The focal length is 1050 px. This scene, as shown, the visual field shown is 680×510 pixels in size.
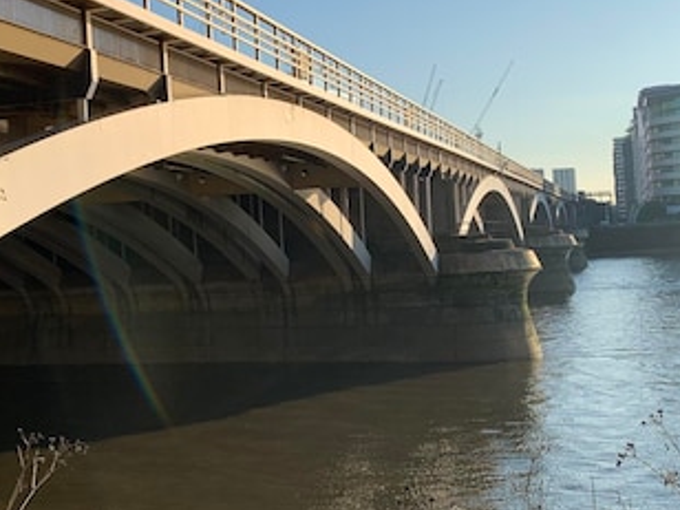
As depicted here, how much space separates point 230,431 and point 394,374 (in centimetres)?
884

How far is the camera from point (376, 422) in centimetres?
2206

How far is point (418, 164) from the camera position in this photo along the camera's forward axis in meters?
34.3

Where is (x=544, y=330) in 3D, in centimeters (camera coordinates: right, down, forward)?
(751, 278, 4039)

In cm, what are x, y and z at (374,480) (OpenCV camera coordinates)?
(52, 356, 1689)

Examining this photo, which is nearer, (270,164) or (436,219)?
(270,164)

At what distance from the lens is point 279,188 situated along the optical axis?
79.7 ft

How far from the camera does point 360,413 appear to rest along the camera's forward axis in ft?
76.1

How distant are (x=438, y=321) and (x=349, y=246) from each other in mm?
4274

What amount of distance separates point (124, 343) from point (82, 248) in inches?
172

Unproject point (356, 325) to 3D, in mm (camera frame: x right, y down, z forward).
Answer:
(458, 2082, 31380)

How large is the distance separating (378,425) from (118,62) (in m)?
10.6

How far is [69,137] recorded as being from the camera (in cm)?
1186

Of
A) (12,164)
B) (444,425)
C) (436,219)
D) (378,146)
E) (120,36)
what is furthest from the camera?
(436,219)

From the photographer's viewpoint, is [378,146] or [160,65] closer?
[160,65]

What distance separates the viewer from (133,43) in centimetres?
1448

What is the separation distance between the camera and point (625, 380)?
25866 mm

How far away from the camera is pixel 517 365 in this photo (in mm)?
29718

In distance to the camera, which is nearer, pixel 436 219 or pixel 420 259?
pixel 420 259

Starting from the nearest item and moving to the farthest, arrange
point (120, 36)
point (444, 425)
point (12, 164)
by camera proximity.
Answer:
1. point (12, 164)
2. point (120, 36)
3. point (444, 425)

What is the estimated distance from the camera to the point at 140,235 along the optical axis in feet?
95.4

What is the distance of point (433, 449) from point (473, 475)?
7.45 feet

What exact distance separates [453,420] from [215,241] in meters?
9.82
